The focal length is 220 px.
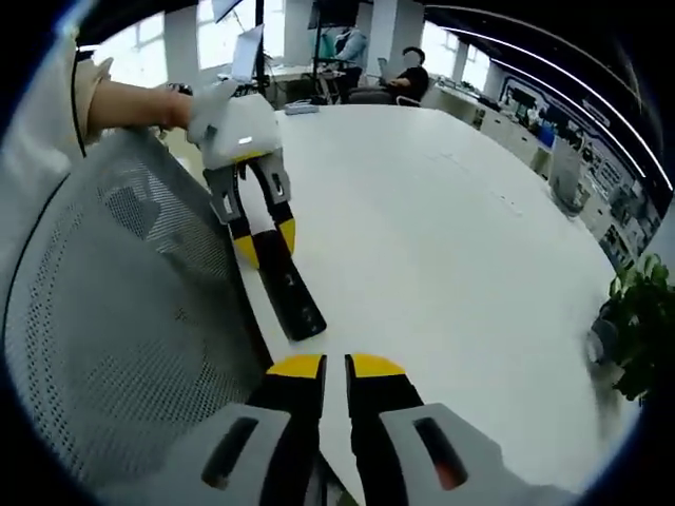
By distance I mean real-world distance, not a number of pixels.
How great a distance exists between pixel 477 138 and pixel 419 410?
3.513 feet

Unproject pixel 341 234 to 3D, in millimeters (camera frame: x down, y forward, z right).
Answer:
(-26, 314, 8)

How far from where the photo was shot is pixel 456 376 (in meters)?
0.194

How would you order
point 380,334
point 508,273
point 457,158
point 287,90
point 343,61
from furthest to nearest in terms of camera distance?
point 287,90 > point 343,61 > point 457,158 > point 508,273 > point 380,334

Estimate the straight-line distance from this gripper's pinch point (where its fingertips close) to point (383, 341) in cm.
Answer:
11.0

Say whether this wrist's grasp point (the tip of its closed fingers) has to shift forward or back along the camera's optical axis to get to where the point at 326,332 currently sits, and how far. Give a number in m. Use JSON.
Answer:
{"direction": "forward", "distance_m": 0.097}

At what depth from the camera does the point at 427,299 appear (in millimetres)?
257

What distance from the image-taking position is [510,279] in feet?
0.925

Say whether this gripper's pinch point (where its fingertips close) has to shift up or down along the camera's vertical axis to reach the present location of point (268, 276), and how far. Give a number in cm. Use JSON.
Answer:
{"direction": "up", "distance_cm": 2.7}

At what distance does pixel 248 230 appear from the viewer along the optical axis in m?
0.238

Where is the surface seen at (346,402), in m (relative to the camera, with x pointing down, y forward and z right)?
(0.144, 0.179, 0.010)

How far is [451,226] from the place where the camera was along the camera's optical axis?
0.346 m

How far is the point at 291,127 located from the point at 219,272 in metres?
0.505

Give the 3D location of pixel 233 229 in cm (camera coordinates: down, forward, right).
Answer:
(-2.6, 23.1, -11.5)

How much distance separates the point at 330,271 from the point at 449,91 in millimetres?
3571

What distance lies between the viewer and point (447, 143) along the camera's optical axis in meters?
0.609

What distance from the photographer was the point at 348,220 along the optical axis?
33.3cm

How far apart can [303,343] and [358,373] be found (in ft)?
0.483

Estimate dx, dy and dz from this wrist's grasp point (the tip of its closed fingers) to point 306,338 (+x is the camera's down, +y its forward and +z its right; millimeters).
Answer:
(33, 87, -42)

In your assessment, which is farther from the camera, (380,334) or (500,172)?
(500,172)

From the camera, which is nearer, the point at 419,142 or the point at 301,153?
the point at 301,153

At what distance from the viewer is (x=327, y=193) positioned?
0.371 m

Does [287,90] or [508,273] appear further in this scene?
[287,90]

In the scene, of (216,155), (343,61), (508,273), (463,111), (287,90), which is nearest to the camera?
(216,155)

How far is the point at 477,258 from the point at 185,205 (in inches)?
17.67

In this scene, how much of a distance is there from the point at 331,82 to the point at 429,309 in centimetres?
241.1

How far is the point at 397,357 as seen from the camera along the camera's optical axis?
0.210 m
